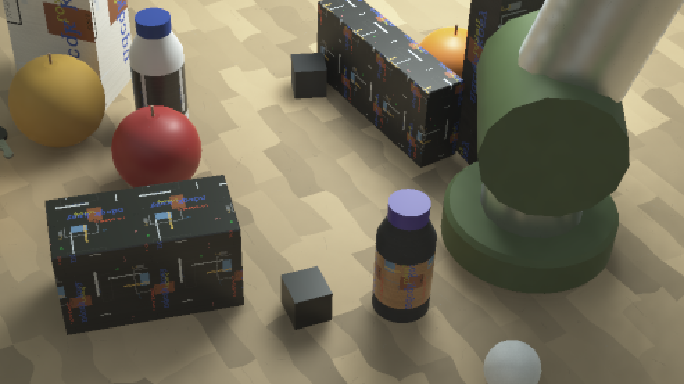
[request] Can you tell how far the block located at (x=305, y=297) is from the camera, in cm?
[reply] 79.7 cm.
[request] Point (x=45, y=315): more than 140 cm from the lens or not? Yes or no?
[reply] No.
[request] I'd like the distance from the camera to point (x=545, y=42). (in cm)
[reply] 75.6 cm.
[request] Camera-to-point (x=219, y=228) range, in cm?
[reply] 77.9 cm.
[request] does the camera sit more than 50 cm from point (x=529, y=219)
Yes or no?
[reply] Yes.
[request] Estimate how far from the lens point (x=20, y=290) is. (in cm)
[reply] 83.4 cm.
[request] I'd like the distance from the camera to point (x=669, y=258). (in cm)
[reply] 88.2 cm.
